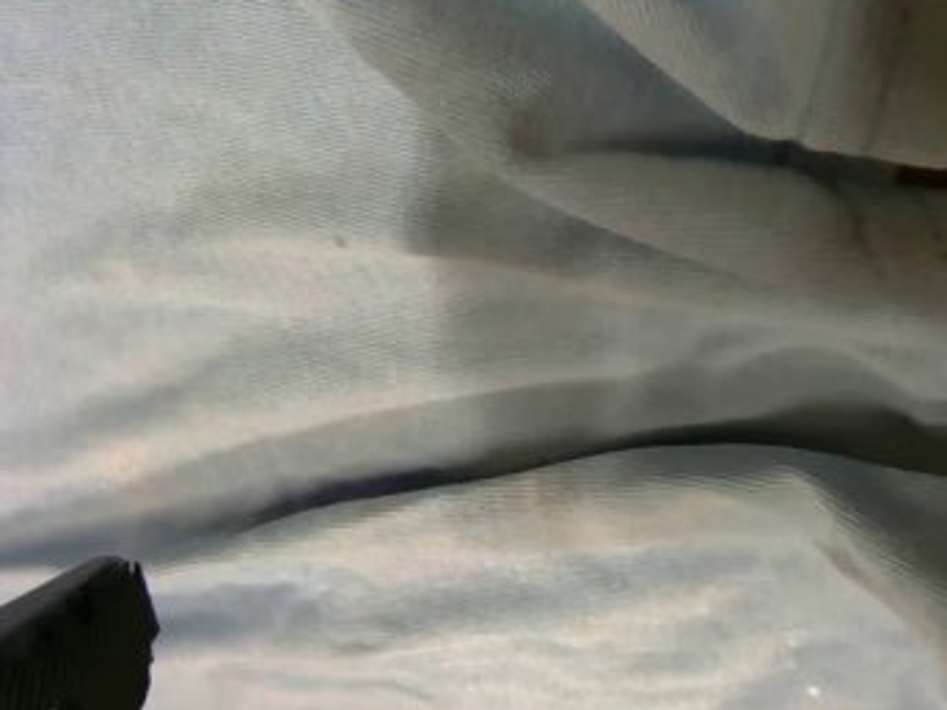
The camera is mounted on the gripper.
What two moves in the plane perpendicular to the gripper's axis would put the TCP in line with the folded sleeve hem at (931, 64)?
The gripper should go 4.1 centimetres right and 5.1 centimetres up.
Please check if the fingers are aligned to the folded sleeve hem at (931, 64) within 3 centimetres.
No
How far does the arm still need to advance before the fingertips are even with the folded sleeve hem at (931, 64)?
Still 3.0 centimetres.
